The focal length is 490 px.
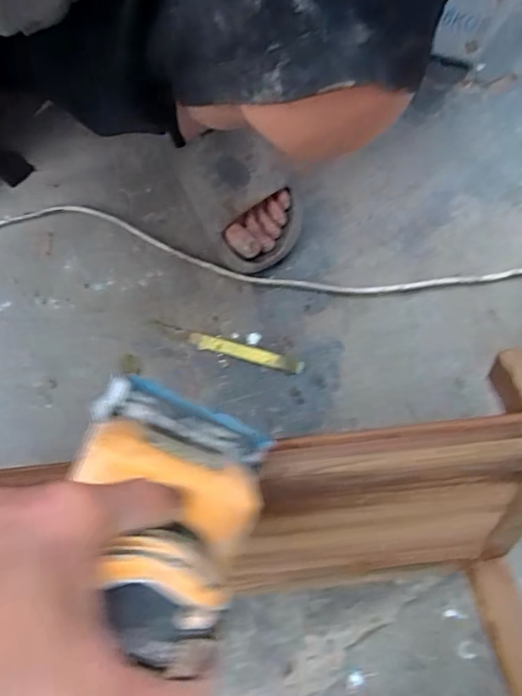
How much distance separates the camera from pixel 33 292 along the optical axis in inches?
21.89

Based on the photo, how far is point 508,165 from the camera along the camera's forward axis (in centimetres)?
61.4

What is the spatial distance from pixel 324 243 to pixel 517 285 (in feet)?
0.736

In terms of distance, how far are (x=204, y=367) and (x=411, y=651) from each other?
369 millimetres

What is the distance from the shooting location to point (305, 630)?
1.731ft

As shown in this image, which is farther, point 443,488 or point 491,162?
point 491,162

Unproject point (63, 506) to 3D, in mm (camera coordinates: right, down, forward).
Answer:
(-73, 59, 178)

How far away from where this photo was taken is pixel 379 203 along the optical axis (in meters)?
0.602

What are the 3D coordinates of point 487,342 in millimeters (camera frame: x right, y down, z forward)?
(257, -7, 581)

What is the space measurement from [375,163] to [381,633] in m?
0.535

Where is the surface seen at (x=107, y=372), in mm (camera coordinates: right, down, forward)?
(-177, 27, 552)

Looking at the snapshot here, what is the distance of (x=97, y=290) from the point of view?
1.851 feet

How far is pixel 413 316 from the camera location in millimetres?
580

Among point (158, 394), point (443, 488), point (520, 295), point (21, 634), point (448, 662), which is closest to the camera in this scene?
point (21, 634)

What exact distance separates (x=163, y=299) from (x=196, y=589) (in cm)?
41.2

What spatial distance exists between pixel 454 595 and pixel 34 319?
1.787ft

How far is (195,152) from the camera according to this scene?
534mm

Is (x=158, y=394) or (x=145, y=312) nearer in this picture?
(x=158, y=394)

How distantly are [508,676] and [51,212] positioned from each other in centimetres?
63.9

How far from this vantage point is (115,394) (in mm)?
288

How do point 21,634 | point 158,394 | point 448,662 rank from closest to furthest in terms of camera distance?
1. point 21,634
2. point 158,394
3. point 448,662

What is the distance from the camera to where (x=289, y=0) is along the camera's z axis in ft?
0.544

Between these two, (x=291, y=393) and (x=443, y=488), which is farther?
(x=291, y=393)
